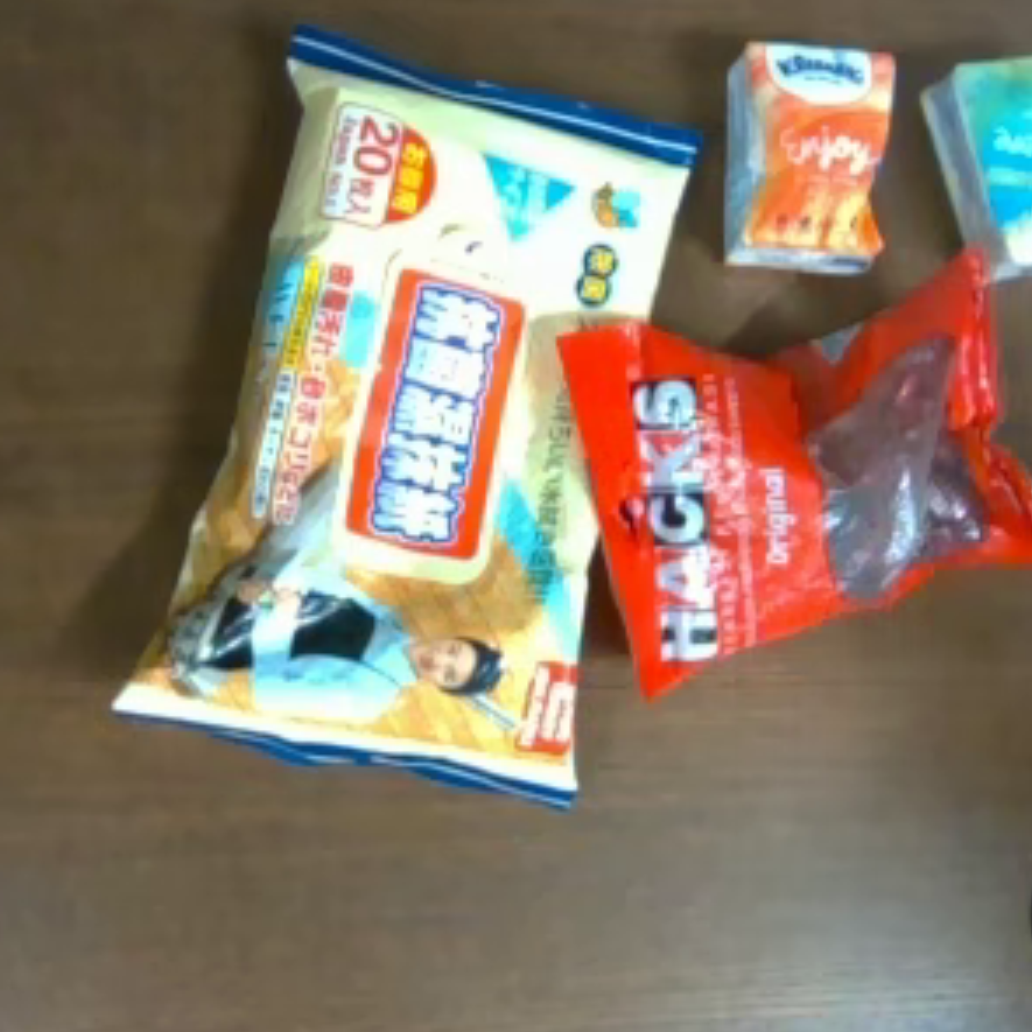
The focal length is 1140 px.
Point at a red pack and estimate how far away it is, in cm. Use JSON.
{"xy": [802, 477], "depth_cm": 35.0}
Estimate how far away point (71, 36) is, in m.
0.38
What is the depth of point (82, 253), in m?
0.37
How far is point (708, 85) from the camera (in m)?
0.41
